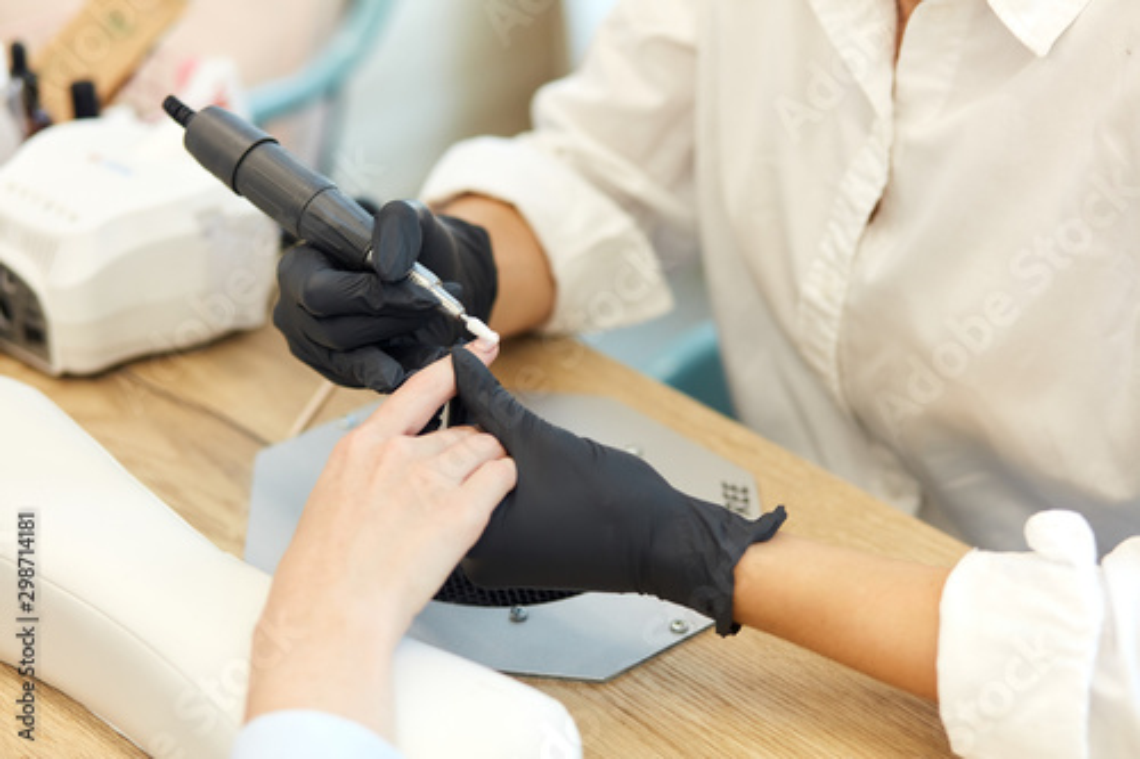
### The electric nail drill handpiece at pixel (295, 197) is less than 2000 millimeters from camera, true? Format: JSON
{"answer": true}

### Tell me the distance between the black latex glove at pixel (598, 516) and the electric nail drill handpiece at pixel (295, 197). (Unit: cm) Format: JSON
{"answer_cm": 21.5}

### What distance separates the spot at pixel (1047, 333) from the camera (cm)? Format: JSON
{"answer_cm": 96.9}

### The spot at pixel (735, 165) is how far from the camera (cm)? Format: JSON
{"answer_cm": 112.6}

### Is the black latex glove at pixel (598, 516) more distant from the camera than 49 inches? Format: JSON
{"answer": false}

